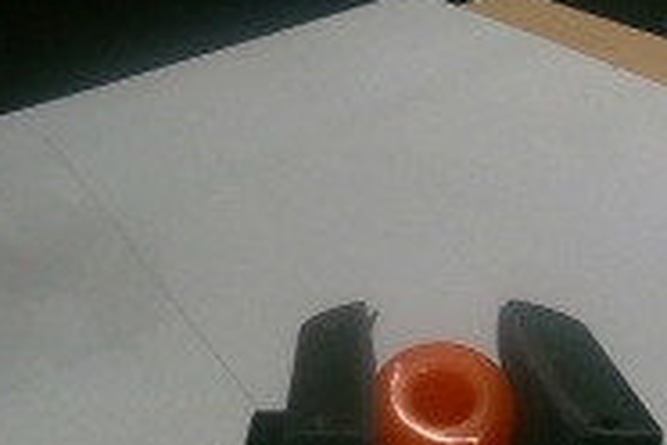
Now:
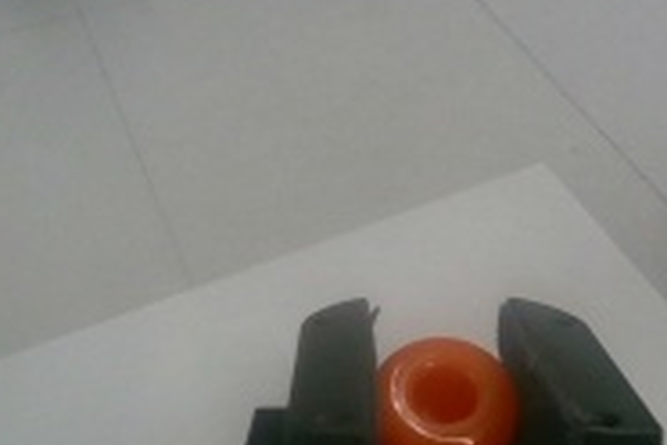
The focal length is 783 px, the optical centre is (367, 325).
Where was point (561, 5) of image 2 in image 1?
[276, 357]
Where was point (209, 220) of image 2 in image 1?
out of view
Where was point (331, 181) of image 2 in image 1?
out of view
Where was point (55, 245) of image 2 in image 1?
out of view
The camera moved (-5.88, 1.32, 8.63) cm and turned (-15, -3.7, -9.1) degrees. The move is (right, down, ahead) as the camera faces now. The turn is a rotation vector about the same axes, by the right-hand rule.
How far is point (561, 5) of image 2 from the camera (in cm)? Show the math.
Same point in image 1: (276, 357)
Lens distortion: small
With the camera's turn undone = (276, 357) rotated by (15, 3.7, 9.1) degrees = (338, 139)
Disparity in x = 338 − 561 = -223 px
Pixels from centre = 338 − 367 = -29 px
Depth = (focal length × move right − pixels from centre × move ahead) / disparity = (783 × (-5.88) − (-29) × 8.63) / (-223) = (-4604.04 − (-250.27)) / (-223) = -4353.77 / (-223) = 19.5 cm
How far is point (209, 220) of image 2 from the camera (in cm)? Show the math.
Same point in image 1: out of view, so can't triangulate
Estimated depth ≈ 15.4 cm
